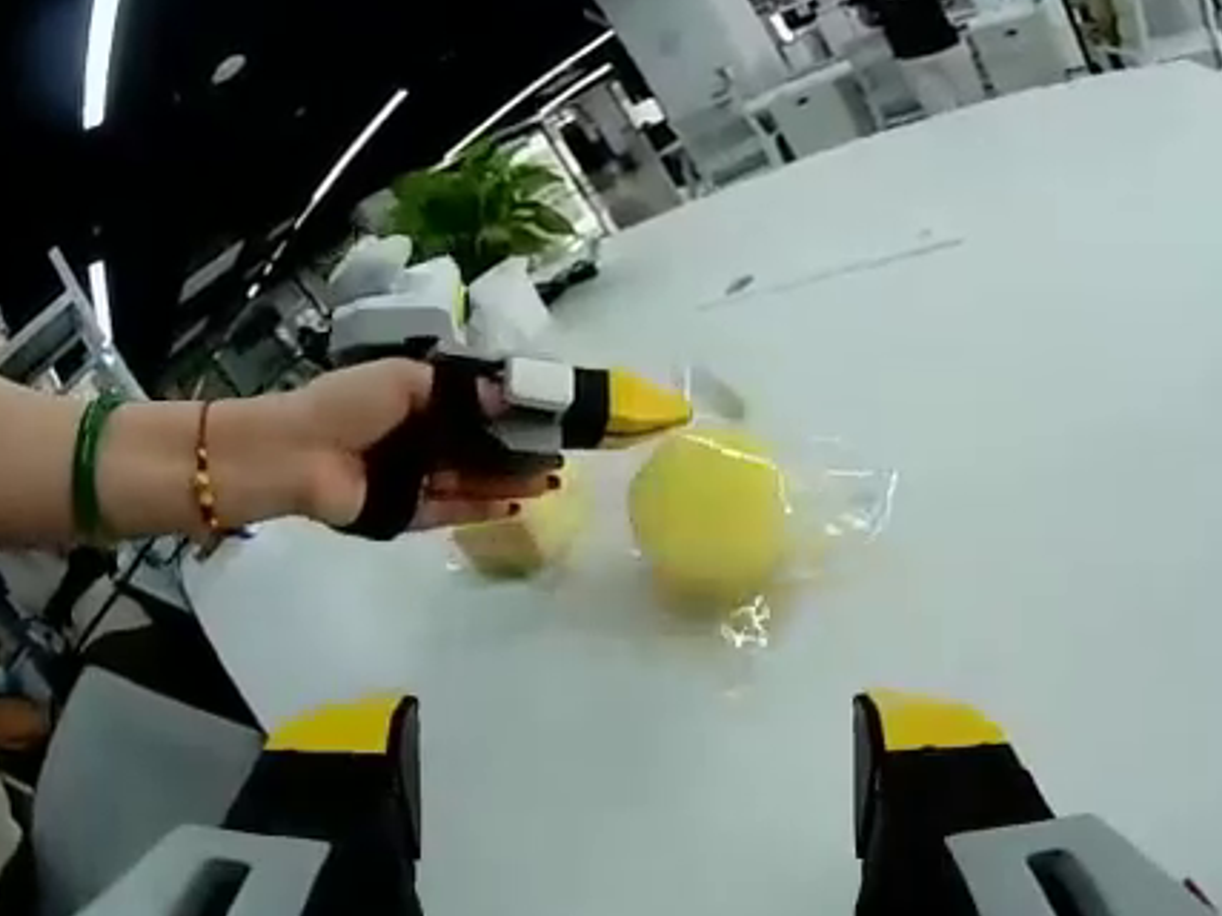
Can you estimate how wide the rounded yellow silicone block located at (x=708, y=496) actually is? From the image, the width of the rounded yellow silicone block located at (x=708, y=496) is estimated at 7.1 cm.
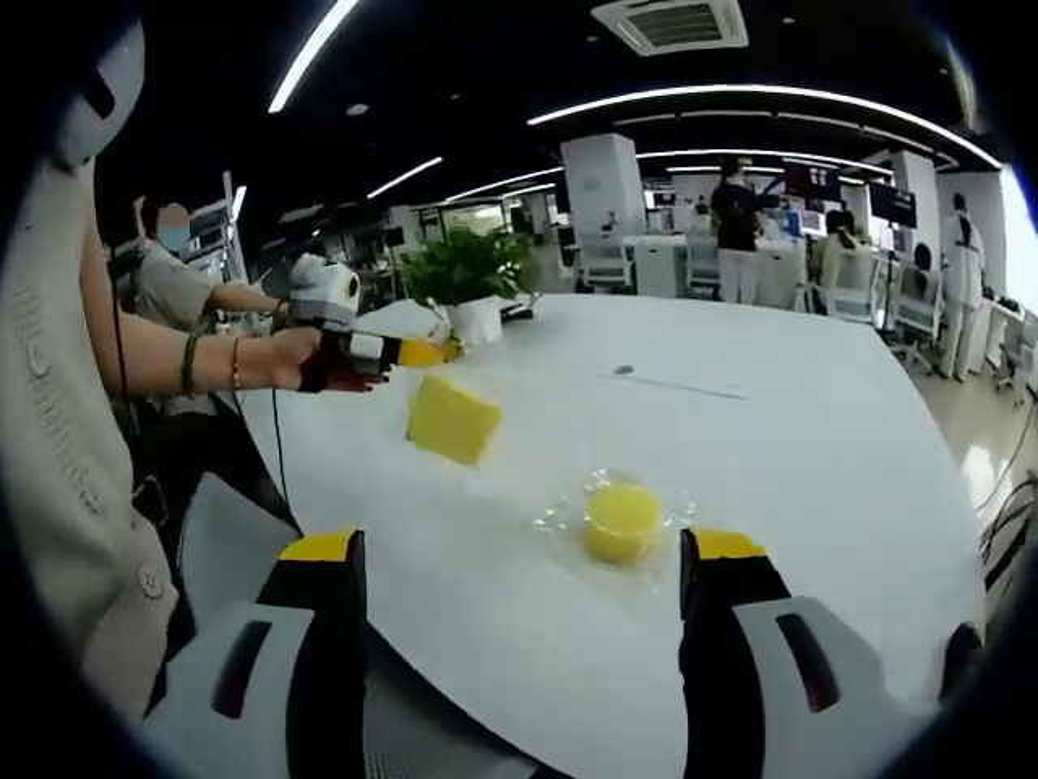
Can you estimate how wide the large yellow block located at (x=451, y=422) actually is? From the image, the width of the large yellow block located at (x=451, y=422) is estimated at 8.4 cm.
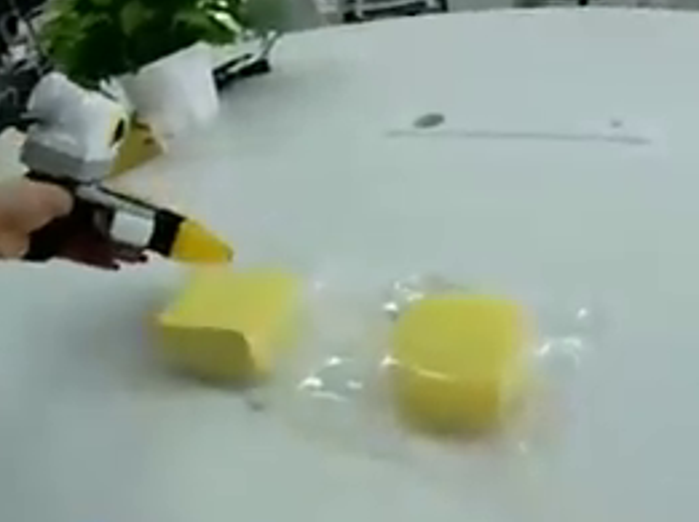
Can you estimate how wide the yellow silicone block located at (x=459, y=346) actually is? From the image, the width of the yellow silicone block located at (x=459, y=346) is estimated at 7.4 cm.
